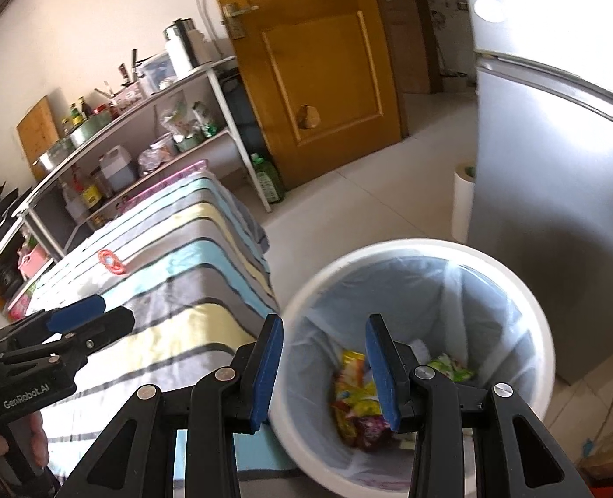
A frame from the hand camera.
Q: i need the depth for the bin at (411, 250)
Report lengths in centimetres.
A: 25.8 cm
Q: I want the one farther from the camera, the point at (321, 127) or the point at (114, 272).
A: the point at (321, 127)
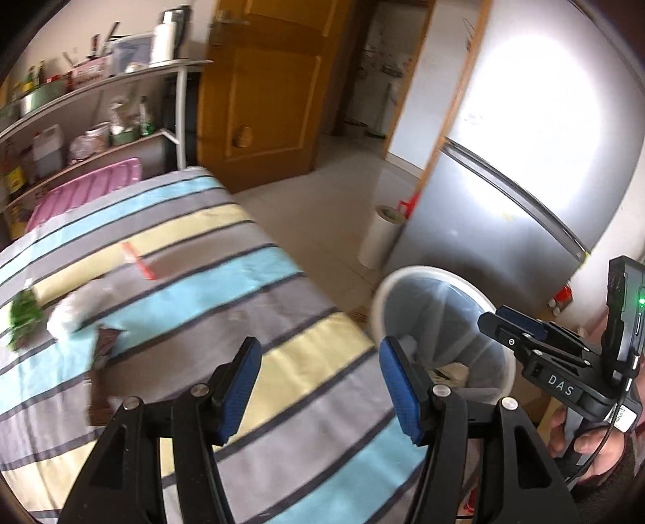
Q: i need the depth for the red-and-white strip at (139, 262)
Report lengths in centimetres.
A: 20.9 cm
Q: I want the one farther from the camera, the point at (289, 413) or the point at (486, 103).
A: the point at (486, 103)
